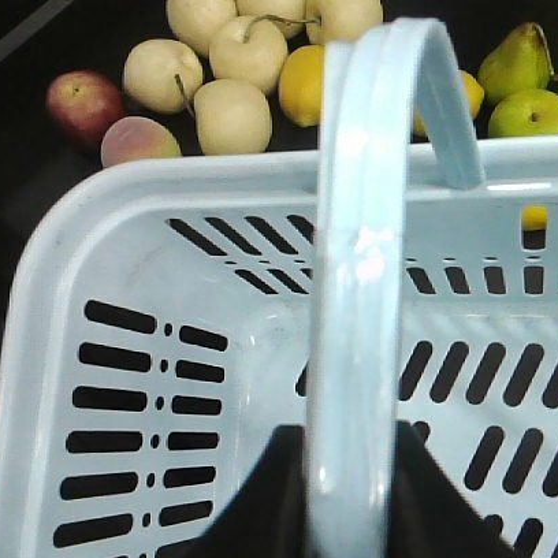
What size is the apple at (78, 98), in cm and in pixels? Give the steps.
Real span ≈ 6.8 cm
Edge pixels: (57, 76), (108, 128)
Apparent span = √((108 − 57)² + (128 − 76)²) = 73 px
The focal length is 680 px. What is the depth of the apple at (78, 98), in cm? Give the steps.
Depth = focal length × real span / apparent span = 680 × 6.8 / 73 = 63.3 cm
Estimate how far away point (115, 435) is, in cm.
28.7
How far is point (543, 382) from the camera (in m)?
0.330
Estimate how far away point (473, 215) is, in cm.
22.8
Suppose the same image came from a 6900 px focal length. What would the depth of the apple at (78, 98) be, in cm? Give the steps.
Depth = focal length × real span / apparent span = 6900 × 6.8 / 73 = 642.7 cm
